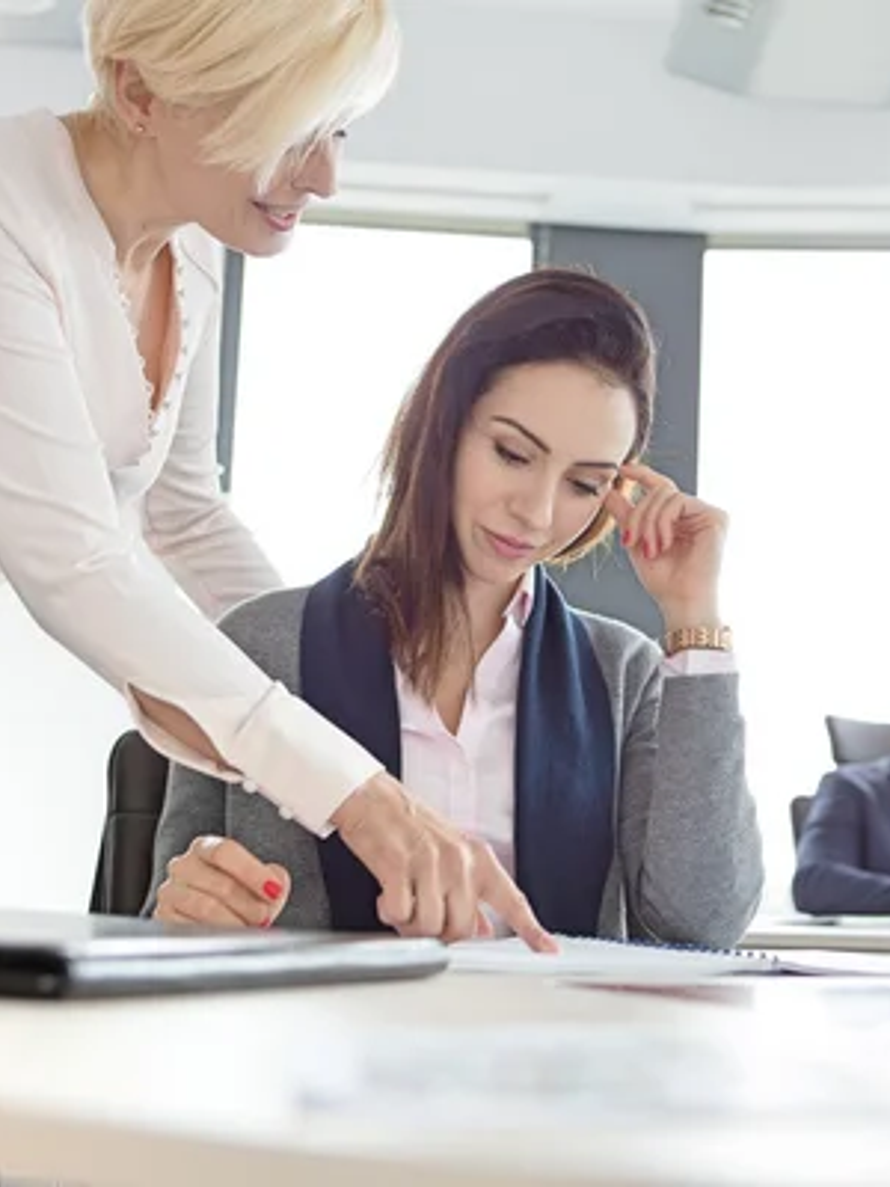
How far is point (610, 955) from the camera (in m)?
1.02
